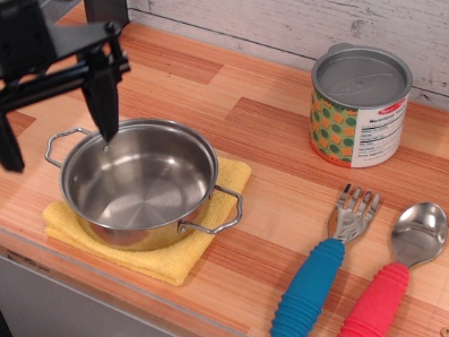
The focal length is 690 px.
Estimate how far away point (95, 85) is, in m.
0.38
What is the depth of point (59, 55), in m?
0.36
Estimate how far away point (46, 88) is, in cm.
37.5
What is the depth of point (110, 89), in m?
0.38
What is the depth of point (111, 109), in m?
0.39
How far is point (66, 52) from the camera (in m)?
0.36
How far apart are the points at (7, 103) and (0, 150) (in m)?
0.03
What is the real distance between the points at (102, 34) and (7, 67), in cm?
5.3
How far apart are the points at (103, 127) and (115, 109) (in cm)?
1.4
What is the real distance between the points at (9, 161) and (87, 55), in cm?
7.4
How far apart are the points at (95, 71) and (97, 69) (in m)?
0.002
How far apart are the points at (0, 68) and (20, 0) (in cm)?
4.8
